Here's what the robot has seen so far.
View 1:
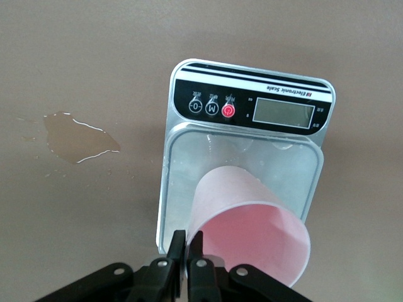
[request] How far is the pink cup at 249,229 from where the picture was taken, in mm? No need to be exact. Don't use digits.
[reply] Two hundred six millimetres.
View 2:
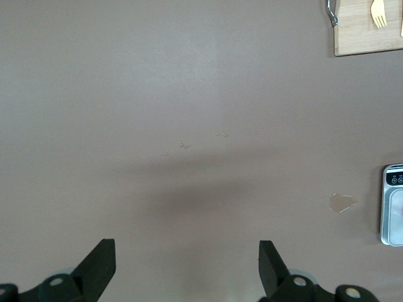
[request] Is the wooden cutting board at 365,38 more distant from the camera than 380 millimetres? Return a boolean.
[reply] True
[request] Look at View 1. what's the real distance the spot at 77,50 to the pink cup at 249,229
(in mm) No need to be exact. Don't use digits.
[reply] Two hundred fourteen millimetres.
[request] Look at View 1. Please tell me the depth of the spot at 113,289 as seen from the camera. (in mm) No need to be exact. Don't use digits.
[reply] One hundred two millimetres.
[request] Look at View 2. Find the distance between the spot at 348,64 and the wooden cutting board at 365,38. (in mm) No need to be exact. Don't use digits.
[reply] Fifty-seven millimetres.
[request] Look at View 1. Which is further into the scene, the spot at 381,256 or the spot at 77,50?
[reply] The spot at 381,256.
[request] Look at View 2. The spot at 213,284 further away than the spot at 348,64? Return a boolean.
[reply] True
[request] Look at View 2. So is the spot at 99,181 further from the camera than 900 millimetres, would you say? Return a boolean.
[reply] False
